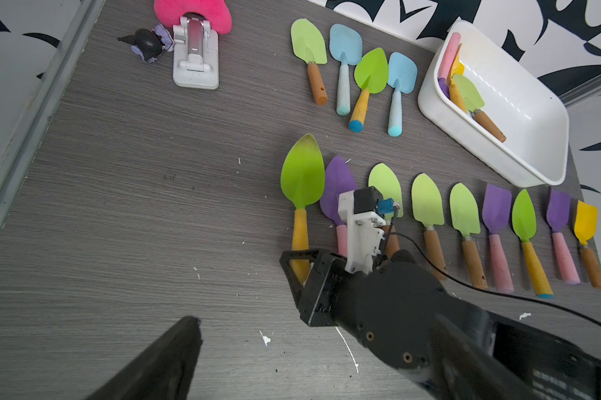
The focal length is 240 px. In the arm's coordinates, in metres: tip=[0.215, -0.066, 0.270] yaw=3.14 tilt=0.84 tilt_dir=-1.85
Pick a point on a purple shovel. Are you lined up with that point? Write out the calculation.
Purple shovel: pixel (337, 185)
Spot straight below the gripper: (255, 296)
Offset right in the picture ~ 0.124 m
Offset up in the picture ~ 0.162 m
Picture right, in the arm's axes = (cos(yaw), sin(yaw)) = (cos(3.14), sin(3.14)) = (-1.000, 0.002)
Picture up, in the arm's axes = (-sin(yaw), cos(yaw)) = (-0.002, -1.000)
Move = offset right * picture right + offset up * picture up = 0.124 * (-1.000, 0.002) + 0.162 * (-0.002, -1.000) = (-0.124, -0.162) m
Target = tip + move = (0.215, -0.066) + (-0.124, -0.162) = (0.091, -0.228) m
Length of the move = sqrt((-0.124)**2 + (-0.162)**2) = 0.204 m
Lined up (within 0.02 m)? 0.204 >= 0.02, so no
